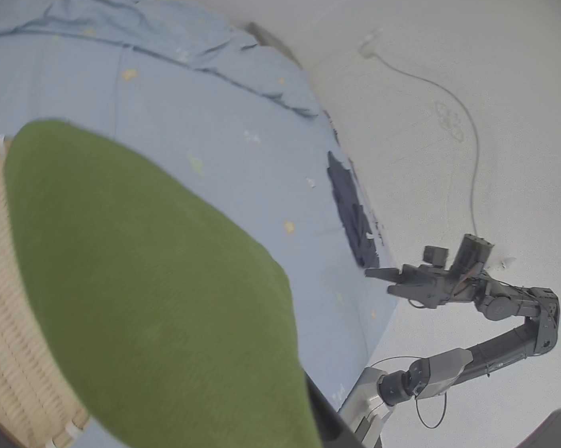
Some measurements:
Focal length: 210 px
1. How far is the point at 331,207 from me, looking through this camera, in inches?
approximately 27 inches
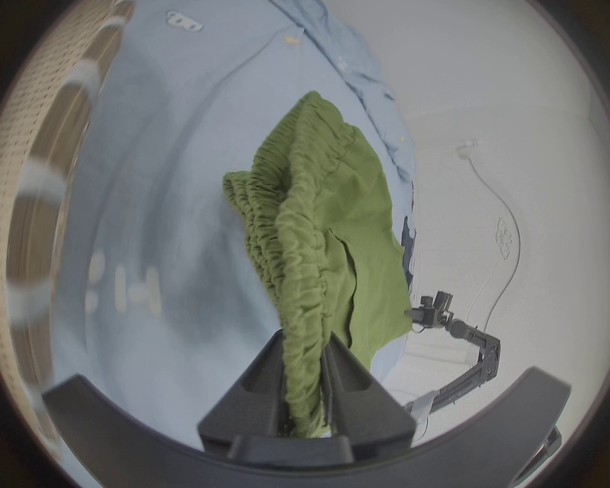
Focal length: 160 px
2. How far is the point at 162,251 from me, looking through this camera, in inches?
approximately 3 inches
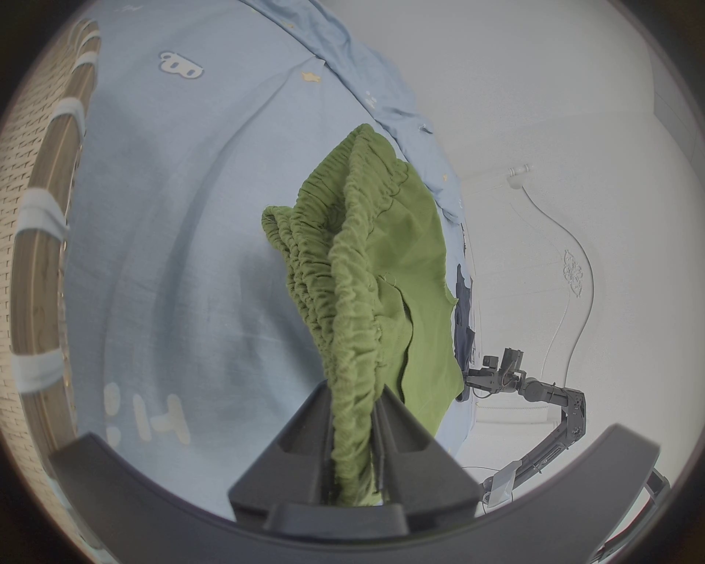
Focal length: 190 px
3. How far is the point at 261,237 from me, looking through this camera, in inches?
approximately 5 inches
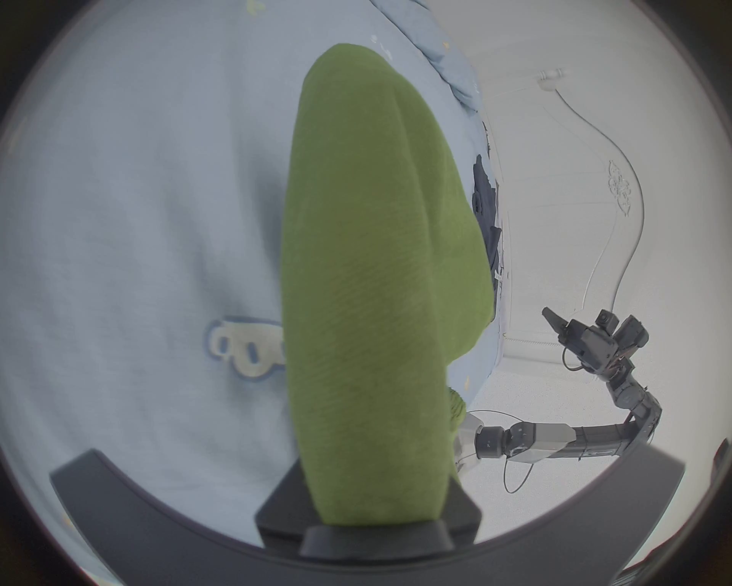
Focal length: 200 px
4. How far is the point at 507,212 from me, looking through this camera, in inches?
approximately 27 inches
